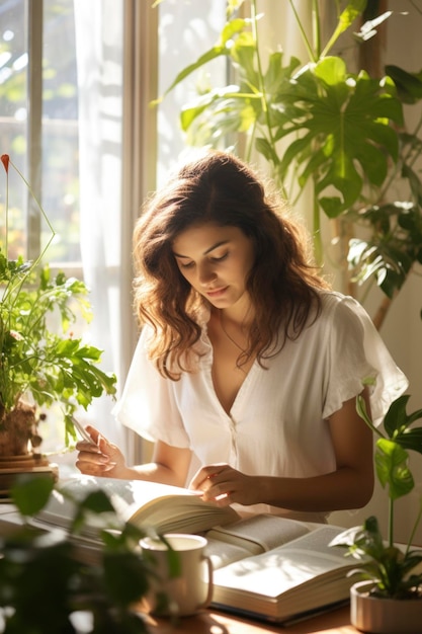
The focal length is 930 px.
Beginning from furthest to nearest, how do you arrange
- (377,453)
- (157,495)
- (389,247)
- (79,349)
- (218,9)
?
(218,9)
(389,247)
(79,349)
(157,495)
(377,453)

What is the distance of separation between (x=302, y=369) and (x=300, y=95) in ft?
3.27

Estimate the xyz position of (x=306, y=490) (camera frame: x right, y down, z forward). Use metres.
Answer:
(0.18, 0.33, 1.78)

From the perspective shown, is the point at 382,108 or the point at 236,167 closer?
the point at 236,167

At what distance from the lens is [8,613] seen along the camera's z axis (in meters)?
0.53

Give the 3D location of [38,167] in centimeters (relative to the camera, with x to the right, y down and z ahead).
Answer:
(-48, -41, 257)

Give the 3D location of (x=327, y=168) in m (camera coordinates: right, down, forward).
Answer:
(0.35, -0.44, 2.76)

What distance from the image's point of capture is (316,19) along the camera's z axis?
2.77 m

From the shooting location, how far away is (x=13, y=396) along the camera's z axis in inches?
69.5

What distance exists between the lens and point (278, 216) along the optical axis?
206 cm

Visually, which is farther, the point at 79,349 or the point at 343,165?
the point at 343,165

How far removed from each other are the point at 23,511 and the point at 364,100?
7.46 feet

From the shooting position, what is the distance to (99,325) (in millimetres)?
2666

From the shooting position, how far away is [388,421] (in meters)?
1.19

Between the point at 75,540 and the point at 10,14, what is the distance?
1652 mm

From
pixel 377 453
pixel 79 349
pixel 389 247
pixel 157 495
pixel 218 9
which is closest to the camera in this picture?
pixel 377 453

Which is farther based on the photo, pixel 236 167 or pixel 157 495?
pixel 236 167

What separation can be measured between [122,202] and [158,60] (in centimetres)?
46

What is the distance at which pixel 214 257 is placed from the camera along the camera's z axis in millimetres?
1919

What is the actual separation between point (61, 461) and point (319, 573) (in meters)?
1.58

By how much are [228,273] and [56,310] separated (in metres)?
0.82

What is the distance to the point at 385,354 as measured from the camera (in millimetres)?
2074

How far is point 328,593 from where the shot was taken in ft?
3.87
